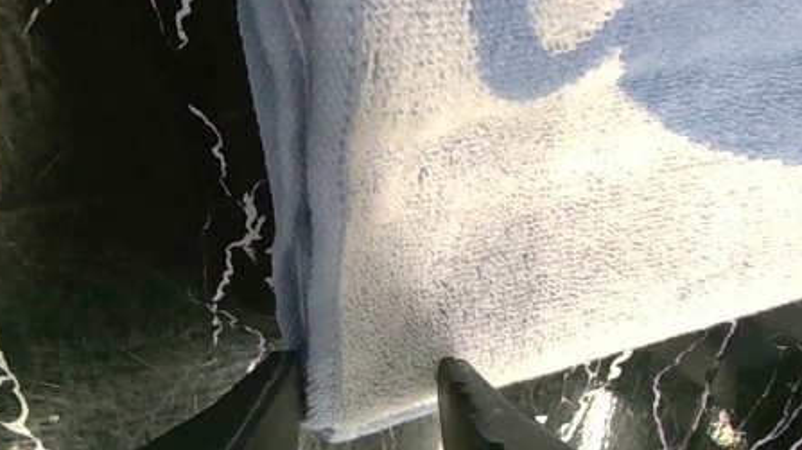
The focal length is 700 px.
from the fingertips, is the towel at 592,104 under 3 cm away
nope
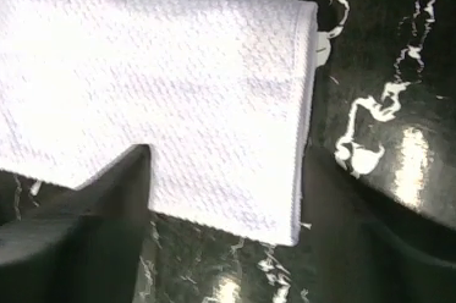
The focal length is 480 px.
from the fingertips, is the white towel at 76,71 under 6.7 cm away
nope
